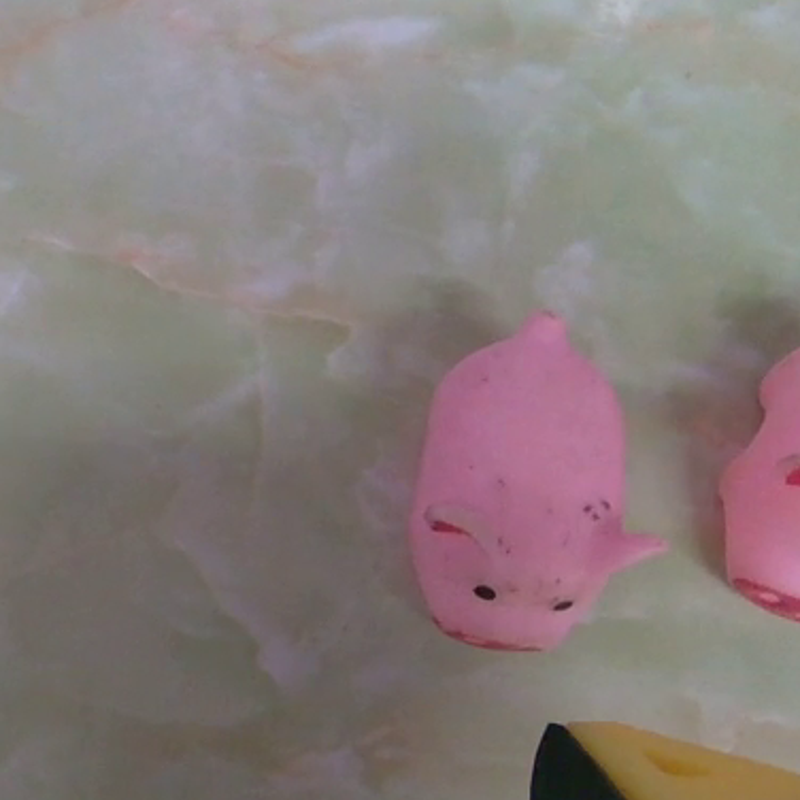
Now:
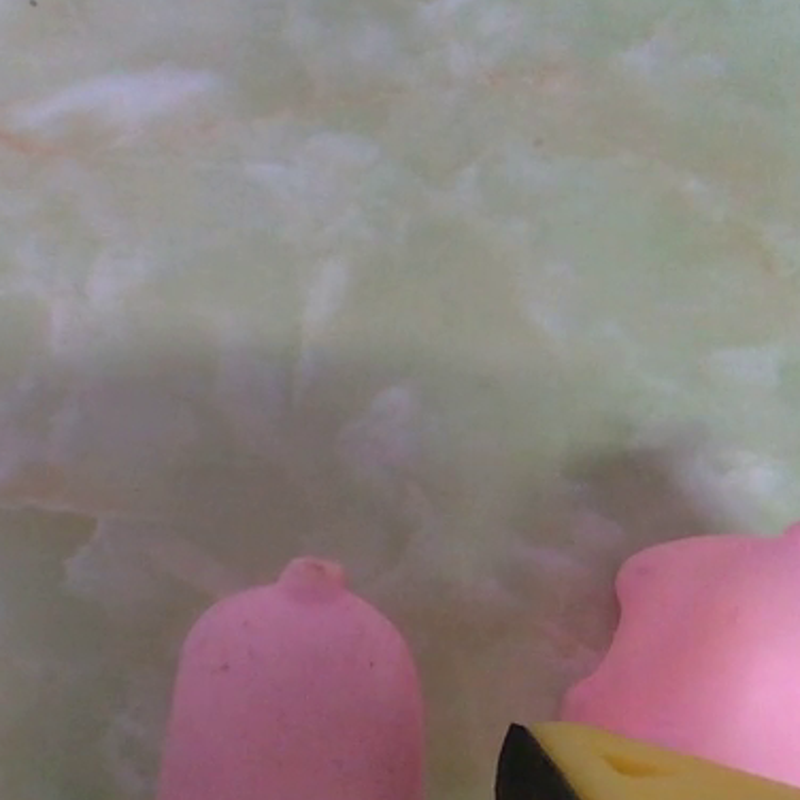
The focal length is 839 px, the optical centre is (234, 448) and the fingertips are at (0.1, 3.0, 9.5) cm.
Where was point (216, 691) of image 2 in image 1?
[477, 396]
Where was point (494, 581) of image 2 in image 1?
[660, 390]
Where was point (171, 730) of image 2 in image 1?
[432, 434]
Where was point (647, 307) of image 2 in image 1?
[778, 195]
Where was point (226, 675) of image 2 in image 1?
[485, 384]
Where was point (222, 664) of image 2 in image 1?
[481, 378]
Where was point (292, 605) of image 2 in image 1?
[531, 341]
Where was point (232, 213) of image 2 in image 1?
[454, 116]
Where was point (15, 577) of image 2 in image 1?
[288, 365]
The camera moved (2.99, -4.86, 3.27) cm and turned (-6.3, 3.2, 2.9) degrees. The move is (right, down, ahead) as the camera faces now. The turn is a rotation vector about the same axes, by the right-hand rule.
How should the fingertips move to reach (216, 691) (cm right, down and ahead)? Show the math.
In image 1: (477, 396)
Lens distortion: small
Corrected for the turn = (477, 396) rotated by (6.3, -3.2, -2.9) degrees = (425, 293)
Disparity in y = 293 − 691 = -398 px
Pixels from centre = 293 − 448 = -155 px
Depth = (focal length × move down − pixels from centre × move ahead) ÷ disparity = (839 × (-4.86) − (-155) × 3.27) ÷ (-398) = (-4077.54 − (-506.85)) ÷ (-398) = -3570.69 ÷ (-398) = 9.0 cm
Right of the camera = (x − centre x) × depth ÷ focal length = (216 − 234) × 9.0 ÷ 839 = -0.2 cm
Down from the camera = (y − centre y) × depth ÷ focal length = (691 − 448) × 9.0 ÷ 839 = 2.6 cm
From the fingertips = (right, down, depth) − fingertips = (-0.2, 2.6, 9.0) − (0.1, 3.0, 9.5) = (-0.3, -0.4, -0.5) cm
Between the fingers? yes
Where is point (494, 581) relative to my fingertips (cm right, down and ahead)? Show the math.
In image 1: (660, 390)
Lens distortion: small
Corrected for the turn = (660, 390) rotated by (6.3, -3.2, -2.9) degrees = (603, 279)
Disparity in y = 279 − 581 = -302 px
Pixels from centre = 279 − 448 = -169 px
Depth = (focal length × move down − pixels from centre × move ahead) ÷ disparity = (839 × (-4.86) − (-169) × 3.27) ÷ (-302) = (-4077.54 − (-552.63)) ÷ (-302) = -3524.91 ÷ (-302) = 11.7 cm
Right of the camera = (x − centre x) × depth ÷ focal length = (494 − 234) × 11.7 ÷ 839 = 3.6 cm
Down from the camera = (y − centre y) × depth ÷ focal length = (581 − 448) × 11.7 ÷ 839 = 1.9 cm
From the fingertips = (right, down, depth) − fingertips = (3.6, 1.9, 11.7) − (0.1, 3.0, 9.5) = (3.5, -1.1, 2.2) cm
Between the fingers? no
